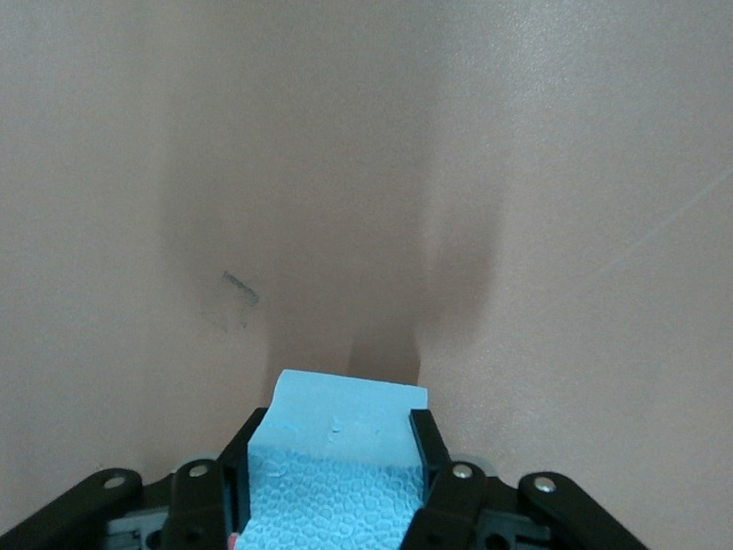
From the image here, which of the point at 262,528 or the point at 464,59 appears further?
the point at 464,59

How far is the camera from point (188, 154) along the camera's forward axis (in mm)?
197

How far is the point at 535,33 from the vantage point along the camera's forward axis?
17.5 centimetres

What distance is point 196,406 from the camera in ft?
0.688

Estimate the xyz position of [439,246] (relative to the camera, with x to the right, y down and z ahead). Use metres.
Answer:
(0.029, -0.014, 0.189)

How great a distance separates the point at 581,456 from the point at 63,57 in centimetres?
29.1

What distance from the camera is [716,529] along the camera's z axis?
0.624ft

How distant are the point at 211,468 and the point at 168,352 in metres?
0.107

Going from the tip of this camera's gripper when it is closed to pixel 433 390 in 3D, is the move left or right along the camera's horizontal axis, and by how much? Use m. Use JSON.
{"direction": "right", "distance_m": 0.038}

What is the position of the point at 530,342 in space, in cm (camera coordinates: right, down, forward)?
(6.9, 2.7, 19.0)

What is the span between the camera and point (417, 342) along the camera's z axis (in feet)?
0.640

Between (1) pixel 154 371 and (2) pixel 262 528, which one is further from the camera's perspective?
(1) pixel 154 371

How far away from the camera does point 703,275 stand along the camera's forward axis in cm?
17.9

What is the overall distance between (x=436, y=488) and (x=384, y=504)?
2.3cm

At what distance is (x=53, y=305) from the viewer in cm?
21.3

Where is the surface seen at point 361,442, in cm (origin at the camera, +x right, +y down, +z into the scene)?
(-0.3, 4.9, 13.3)

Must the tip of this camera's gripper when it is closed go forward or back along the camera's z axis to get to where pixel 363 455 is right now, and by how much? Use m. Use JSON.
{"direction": "back", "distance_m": 0.037}

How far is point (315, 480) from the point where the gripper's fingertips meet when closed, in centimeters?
4.0

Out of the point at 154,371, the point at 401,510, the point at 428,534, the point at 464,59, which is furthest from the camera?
the point at 154,371

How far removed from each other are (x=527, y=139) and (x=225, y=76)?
0.430ft

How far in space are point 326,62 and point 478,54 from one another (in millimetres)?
62

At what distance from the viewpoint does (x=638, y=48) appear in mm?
171

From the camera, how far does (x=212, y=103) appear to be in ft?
0.633

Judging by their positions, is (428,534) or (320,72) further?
(320,72)

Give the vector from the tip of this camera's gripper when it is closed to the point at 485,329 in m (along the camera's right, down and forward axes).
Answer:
(0.060, -0.041, 0.027)

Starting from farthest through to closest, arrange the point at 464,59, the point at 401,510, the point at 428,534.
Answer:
the point at 464,59 → the point at 401,510 → the point at 428,534

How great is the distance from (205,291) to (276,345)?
0.041 m
